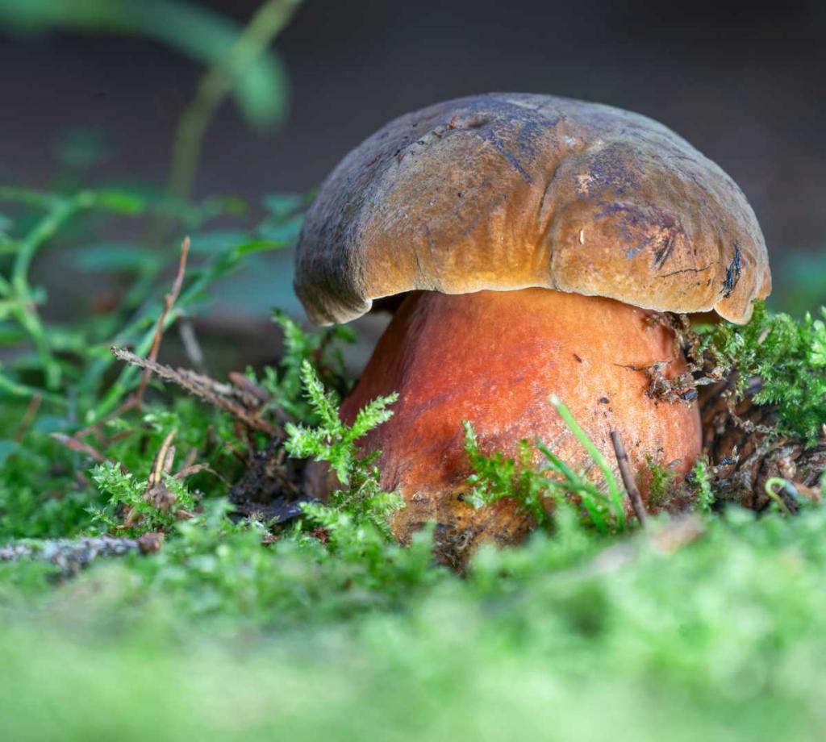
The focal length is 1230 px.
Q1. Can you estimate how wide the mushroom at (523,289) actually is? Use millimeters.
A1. 90

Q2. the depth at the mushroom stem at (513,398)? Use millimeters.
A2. 250

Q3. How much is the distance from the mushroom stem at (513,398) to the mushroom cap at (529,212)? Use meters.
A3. 0.040

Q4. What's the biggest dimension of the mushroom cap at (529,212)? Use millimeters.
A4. 85

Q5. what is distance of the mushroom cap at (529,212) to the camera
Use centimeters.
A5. 23.1

